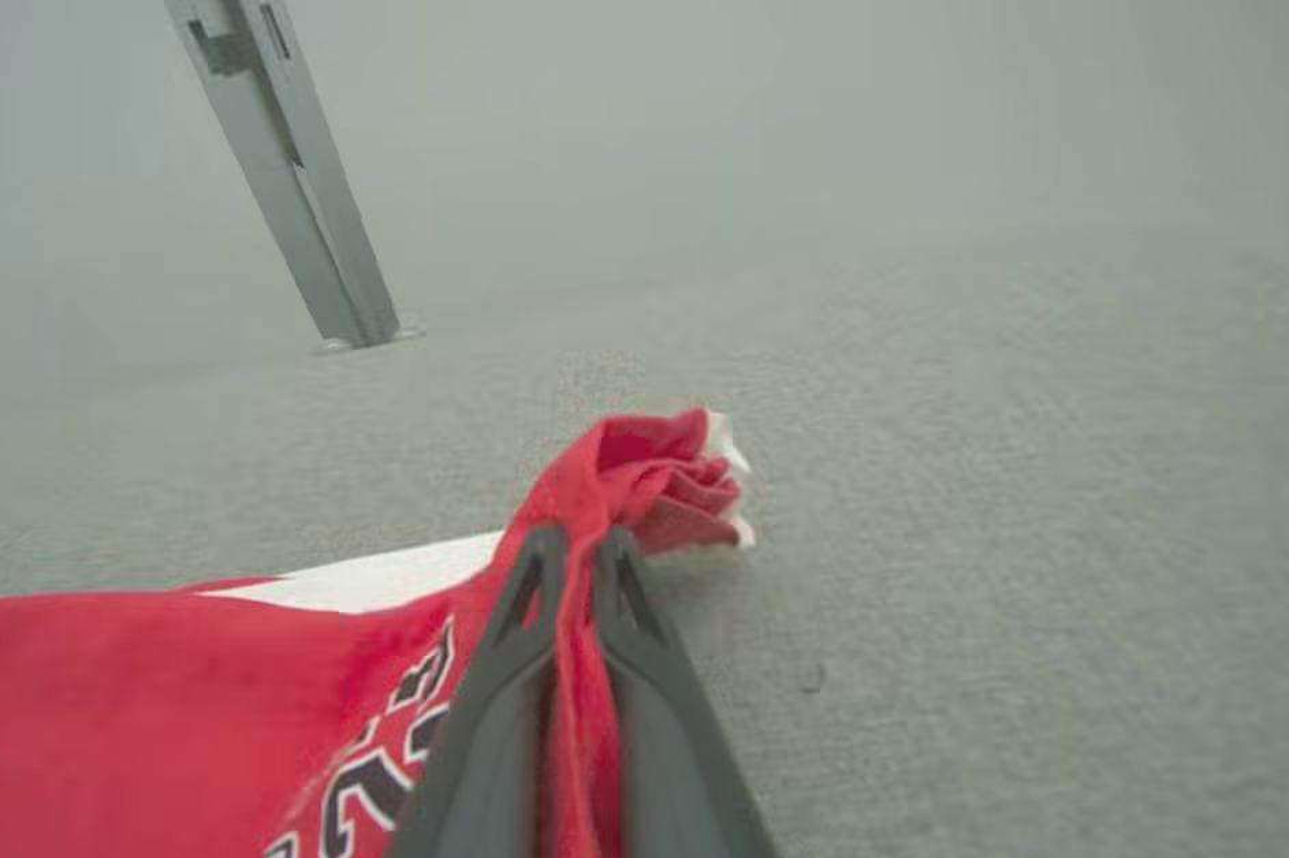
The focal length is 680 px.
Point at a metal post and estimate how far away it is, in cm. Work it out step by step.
Position in the image: (285, 176)
Edge pixels: (248, 184), (335, 145)
Span in the image = √((335 - 248)² + (184 - 145)²) = 95 px
True span ≈ 8.1 cm
Distance from the camera = focal length × true span / span in the image = 680 × 8.1 / 95 = 58.0 cm
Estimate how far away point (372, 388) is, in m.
0.301
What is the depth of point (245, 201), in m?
0.561
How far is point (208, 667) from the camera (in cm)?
16.2
